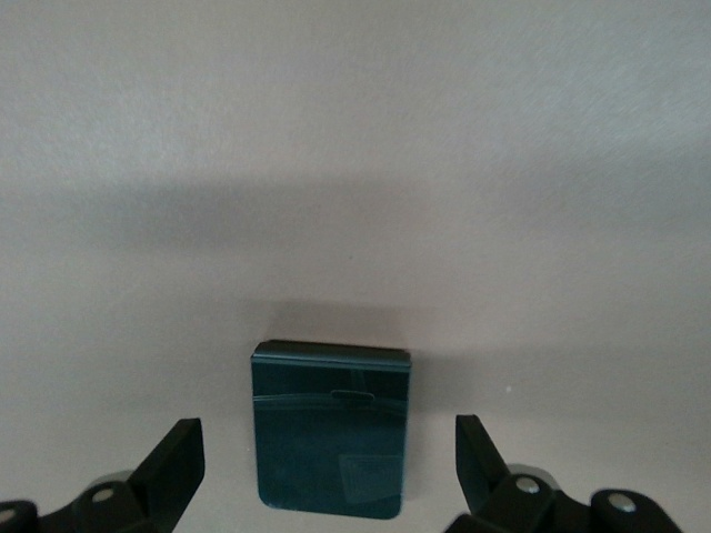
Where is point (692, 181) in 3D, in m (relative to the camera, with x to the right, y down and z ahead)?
(0.133, -0.034, 0.169)

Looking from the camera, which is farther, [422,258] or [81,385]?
[81,385]

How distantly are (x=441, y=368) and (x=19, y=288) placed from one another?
212 mm

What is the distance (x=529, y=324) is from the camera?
190 mm

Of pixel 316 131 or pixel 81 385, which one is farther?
pixel 81 385

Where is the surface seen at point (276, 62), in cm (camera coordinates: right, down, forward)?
(-3.3, -8.4, 17.4)

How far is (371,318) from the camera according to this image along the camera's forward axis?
0.198m

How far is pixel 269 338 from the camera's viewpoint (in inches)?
8.10

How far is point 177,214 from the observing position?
0.195 m

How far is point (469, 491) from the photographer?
0.431 ft

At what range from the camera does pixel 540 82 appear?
0.166m

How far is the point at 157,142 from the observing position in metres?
0.187

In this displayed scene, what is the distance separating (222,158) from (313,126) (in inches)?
1.68

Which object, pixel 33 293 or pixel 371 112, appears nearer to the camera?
pixel 371 112

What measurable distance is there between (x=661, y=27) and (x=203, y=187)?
0.626 ft

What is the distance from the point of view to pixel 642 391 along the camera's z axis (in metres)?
0.193

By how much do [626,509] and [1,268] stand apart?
0.879 feet

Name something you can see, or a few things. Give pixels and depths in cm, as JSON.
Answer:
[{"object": "black phone", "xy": [332, 440], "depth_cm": 20.0}]
